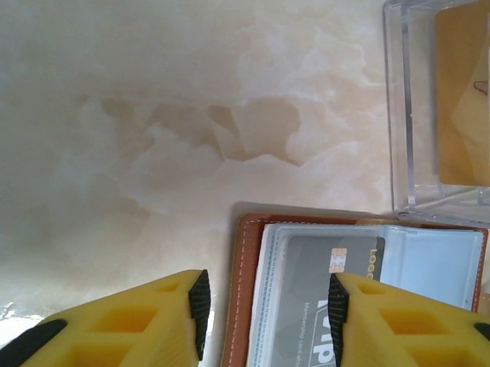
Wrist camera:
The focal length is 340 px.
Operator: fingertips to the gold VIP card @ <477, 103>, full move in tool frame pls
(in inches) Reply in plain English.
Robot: 3.9 inches to the right, 1.1 inches up and 3.5 inches forward, relative to the hand.
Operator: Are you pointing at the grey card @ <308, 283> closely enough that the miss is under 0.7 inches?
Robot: No.
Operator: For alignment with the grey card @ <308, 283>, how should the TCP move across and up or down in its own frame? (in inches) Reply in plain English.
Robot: The in-plane displacement from the gripper axis to the grey card @ <308, 283> amounts to 0.6 inches to the right and 1.3 inches down.
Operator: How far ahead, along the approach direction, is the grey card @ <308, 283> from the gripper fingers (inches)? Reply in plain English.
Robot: The grey card @ <308, 283>: 1.4 inches.
